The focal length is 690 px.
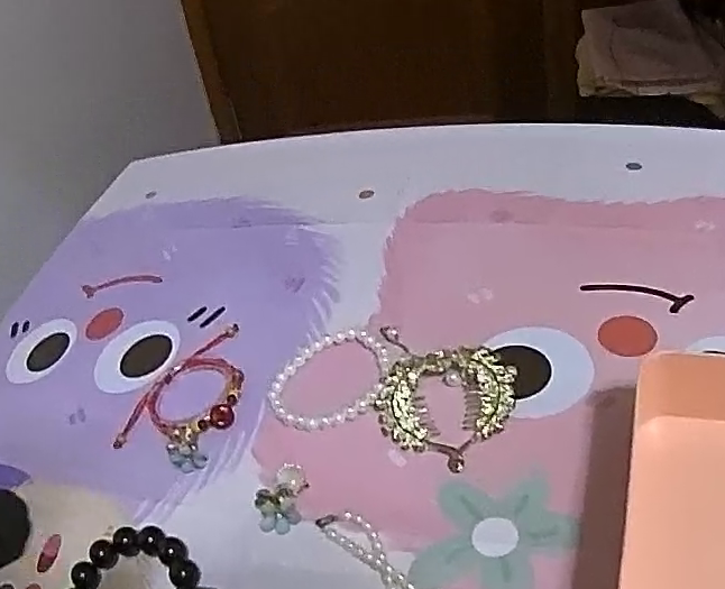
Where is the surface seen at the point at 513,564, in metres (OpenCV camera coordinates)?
(0.063, 0.118, 0.277)

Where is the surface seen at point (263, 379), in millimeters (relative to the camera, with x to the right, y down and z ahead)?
(-60, 49, 408)

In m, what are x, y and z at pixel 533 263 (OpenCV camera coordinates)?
(0.111, -0.021, 0.439)

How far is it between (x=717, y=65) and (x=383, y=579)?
1.12 m

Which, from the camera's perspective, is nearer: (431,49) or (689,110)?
(689,110)

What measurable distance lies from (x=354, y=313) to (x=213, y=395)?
10.2 cm

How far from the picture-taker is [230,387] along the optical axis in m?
0.40

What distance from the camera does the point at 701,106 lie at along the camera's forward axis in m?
1.10

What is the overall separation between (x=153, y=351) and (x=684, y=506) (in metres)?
0.34

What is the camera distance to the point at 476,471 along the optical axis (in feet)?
1.05

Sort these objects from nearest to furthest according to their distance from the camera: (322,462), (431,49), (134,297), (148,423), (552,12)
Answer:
(322,462) → (148,423) → (134,297) → (552,12) → (431,49)

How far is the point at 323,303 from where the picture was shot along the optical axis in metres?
0.45

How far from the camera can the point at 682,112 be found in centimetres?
111.2

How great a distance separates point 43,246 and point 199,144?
0.62 meters

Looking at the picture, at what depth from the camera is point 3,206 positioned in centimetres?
108.2

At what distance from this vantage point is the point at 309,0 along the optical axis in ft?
4.97

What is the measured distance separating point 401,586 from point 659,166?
390mm

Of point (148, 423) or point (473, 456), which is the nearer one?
point (473, 456)

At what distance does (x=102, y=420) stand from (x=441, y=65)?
52.65 inches

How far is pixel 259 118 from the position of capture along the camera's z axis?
1755 mm

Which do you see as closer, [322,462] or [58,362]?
[322,462]

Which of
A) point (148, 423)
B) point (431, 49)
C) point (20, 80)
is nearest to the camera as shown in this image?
point (148, 423)

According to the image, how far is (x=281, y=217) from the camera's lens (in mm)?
550
